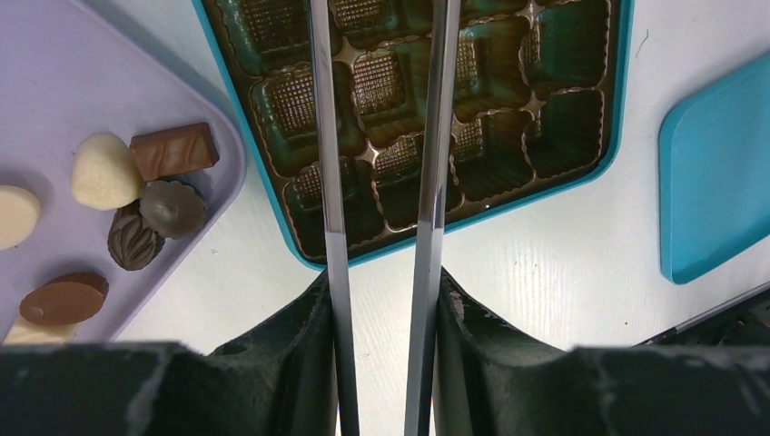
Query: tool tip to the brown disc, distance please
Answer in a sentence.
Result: The brown disc is located 165 mm from the end effector's fingertips.
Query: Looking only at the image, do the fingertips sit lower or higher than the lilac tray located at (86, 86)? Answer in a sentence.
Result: The fingertips are lower in the image.
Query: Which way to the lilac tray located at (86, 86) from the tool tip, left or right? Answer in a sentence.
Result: To grasp the lilac tray, the jaws have to slide left.
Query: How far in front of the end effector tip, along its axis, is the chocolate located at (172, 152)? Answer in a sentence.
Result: The gripper's remaining advance to be level with the chocolate located at (172, 152) is 59 mm.
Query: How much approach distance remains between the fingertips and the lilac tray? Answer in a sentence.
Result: In the gripper's forward direction, the gap from the tips to the lilac tray measures 75 mm.
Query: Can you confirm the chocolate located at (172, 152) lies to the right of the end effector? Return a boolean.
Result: false
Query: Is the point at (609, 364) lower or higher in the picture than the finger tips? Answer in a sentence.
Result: In the picture, the point at (609, 364) appears lower than the finger tips.
